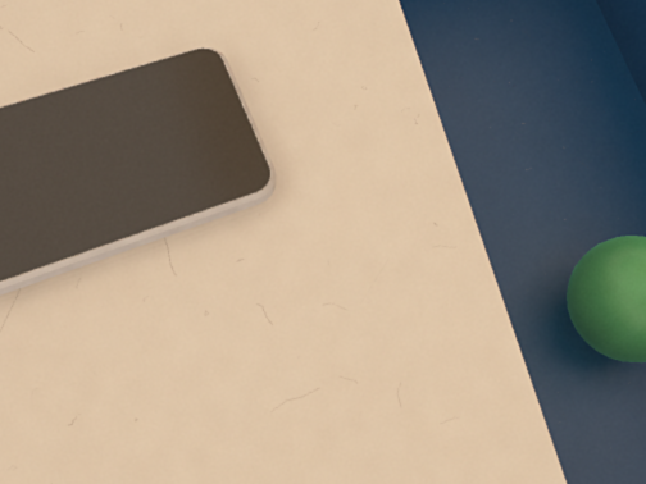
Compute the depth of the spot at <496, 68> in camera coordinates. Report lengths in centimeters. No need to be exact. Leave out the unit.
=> 46
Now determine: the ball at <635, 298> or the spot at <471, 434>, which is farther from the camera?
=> ball at <635, 298>
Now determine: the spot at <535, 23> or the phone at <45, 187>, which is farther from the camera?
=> spot at <535, 23>
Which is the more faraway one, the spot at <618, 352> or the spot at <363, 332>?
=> spot at <618, 352>
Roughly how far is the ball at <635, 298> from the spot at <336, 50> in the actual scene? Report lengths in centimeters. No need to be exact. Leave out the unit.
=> 18
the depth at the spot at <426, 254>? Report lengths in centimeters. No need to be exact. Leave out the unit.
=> 27
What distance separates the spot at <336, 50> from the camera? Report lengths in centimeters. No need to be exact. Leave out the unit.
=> 31
